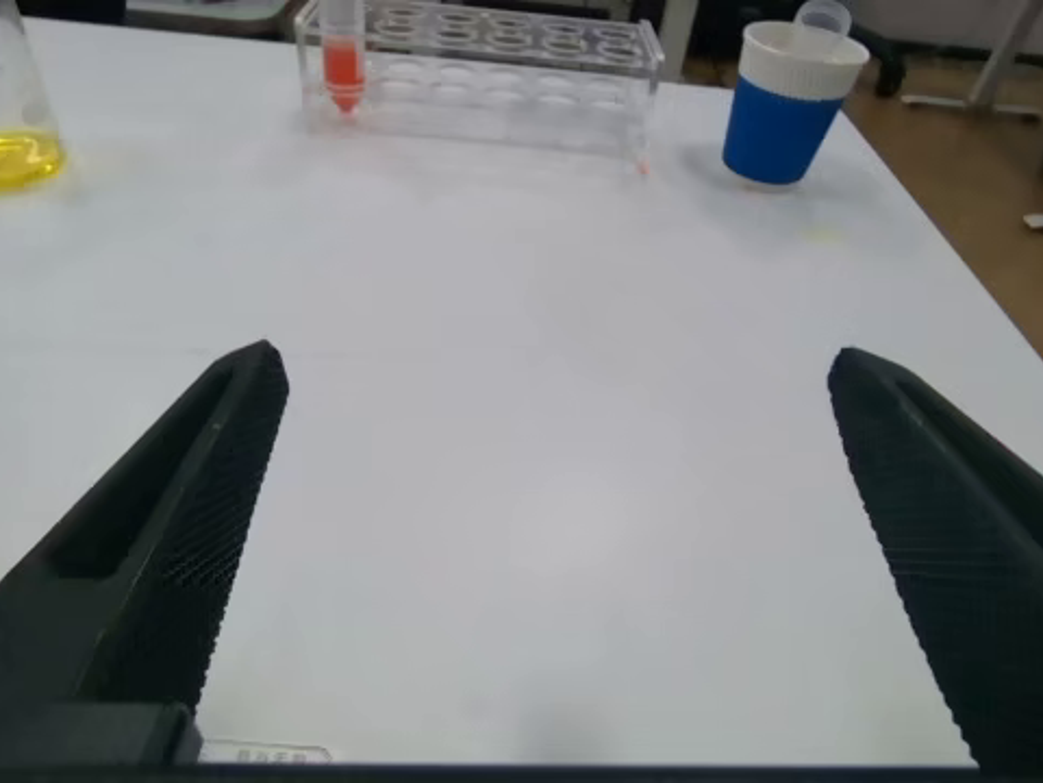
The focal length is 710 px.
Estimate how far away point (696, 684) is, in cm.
23.8
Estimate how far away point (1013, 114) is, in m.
2.746
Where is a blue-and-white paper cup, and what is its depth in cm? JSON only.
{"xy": [798, 79], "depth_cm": 42.8}
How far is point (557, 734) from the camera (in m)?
0.222
